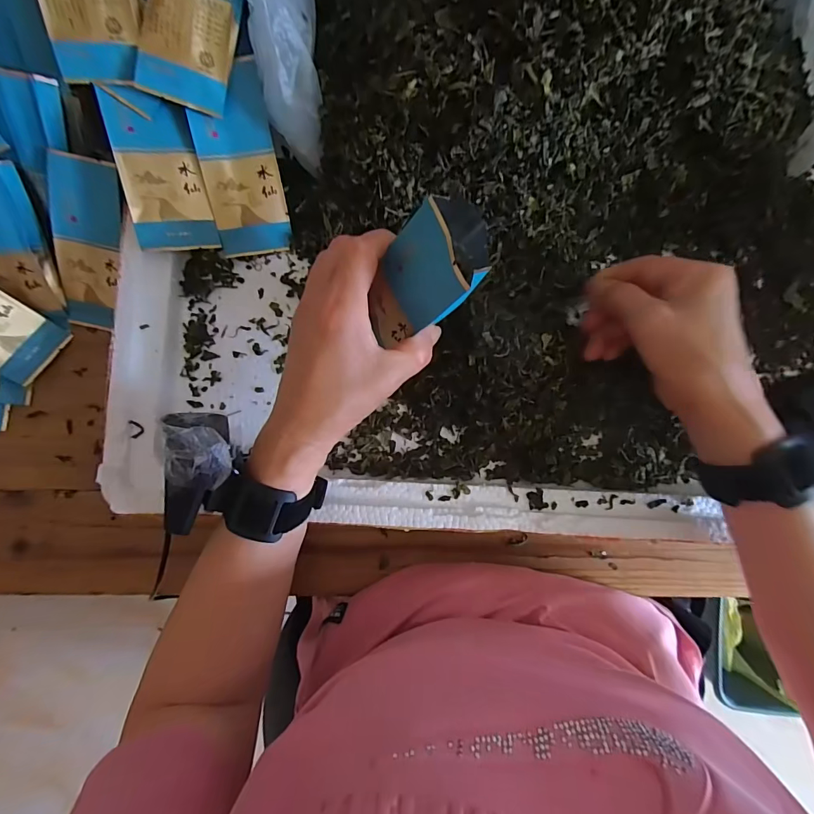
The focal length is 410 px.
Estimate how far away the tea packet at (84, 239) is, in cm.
32.5
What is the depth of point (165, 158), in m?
0.29
